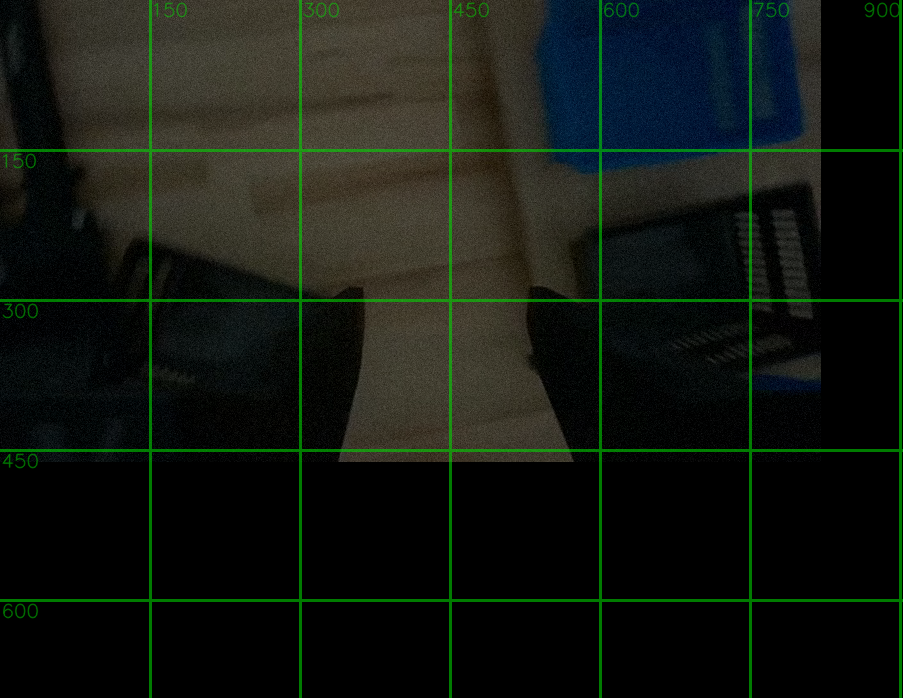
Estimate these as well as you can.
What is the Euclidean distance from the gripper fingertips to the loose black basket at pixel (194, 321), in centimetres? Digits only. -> 26.9
